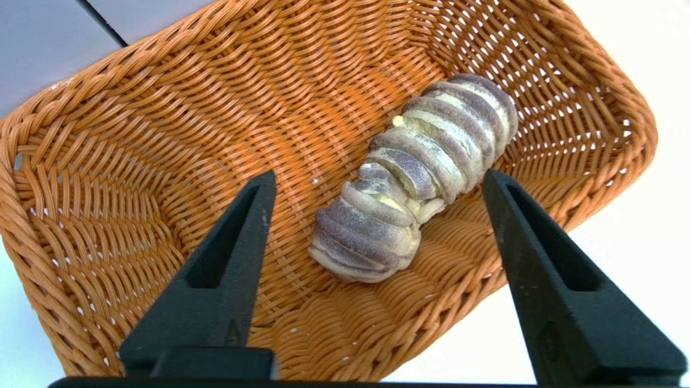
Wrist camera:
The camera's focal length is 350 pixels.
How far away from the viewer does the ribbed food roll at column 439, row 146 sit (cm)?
20.2
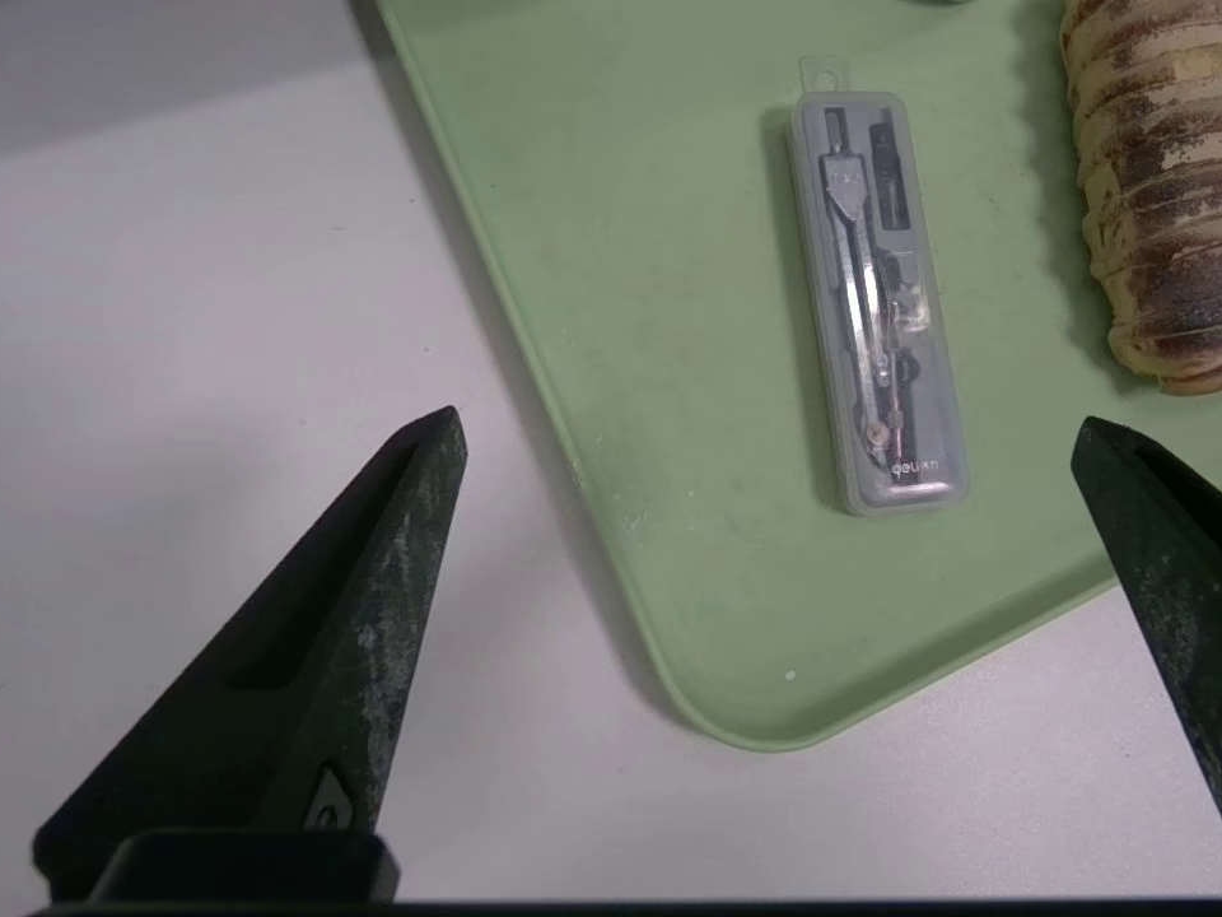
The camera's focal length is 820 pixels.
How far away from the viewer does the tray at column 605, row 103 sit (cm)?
24.0
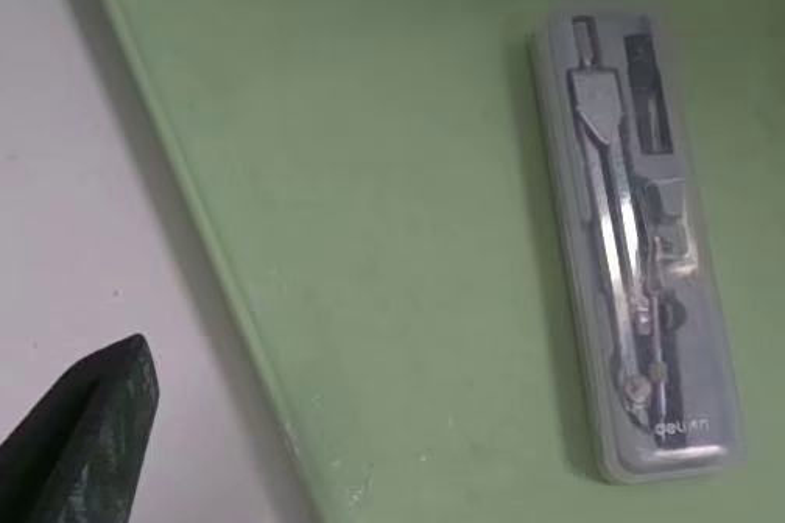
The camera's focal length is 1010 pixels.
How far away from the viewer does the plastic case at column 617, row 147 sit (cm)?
25.2
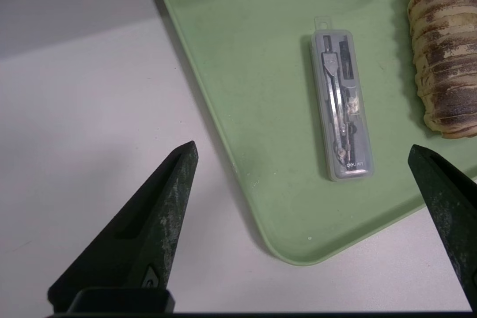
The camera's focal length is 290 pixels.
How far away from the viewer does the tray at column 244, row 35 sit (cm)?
23.2
